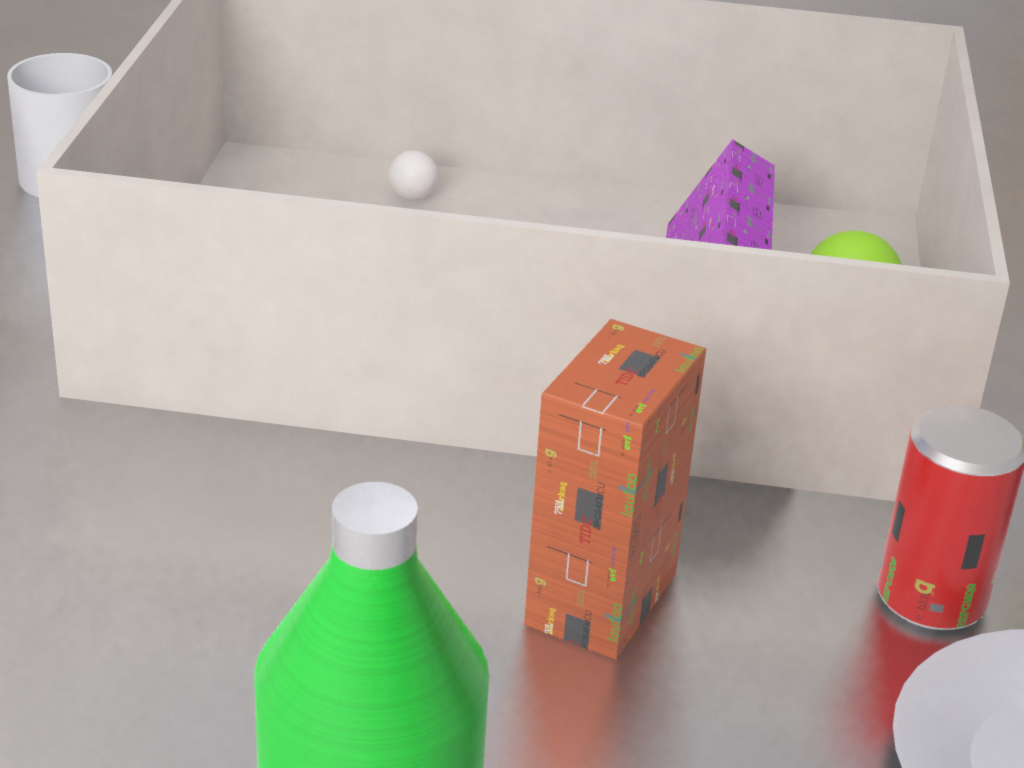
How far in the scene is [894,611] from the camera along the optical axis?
3.522 ft

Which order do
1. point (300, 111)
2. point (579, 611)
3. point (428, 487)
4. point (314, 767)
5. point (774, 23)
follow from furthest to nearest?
1. point (300, 111)
2. point (774, 23)
3. point (428, 487)
4. point (579, 611)
5. point (314, 767)

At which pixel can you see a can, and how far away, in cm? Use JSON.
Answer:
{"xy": [951, 516], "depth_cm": 101.8}

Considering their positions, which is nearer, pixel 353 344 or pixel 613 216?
pixel 353 344

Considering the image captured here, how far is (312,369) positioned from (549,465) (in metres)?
0.253

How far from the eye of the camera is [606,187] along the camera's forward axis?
1509mm

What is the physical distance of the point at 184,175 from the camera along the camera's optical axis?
1428 mm

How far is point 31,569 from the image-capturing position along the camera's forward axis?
1070 millimetres

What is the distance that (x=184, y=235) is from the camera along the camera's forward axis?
1.135 m

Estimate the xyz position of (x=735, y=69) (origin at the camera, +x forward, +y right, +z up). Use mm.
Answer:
(1442, 179, 252)

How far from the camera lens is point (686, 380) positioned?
989 mm

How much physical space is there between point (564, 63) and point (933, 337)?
47.7 centimetres

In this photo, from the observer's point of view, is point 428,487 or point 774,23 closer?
point 428,487

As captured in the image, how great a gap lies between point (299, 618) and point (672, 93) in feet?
2.931

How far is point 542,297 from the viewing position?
112.4cm

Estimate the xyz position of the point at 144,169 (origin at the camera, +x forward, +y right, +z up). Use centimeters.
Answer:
(132.2, -26.9, 15.7)

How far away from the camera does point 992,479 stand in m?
1.002

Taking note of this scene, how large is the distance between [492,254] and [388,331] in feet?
0.300
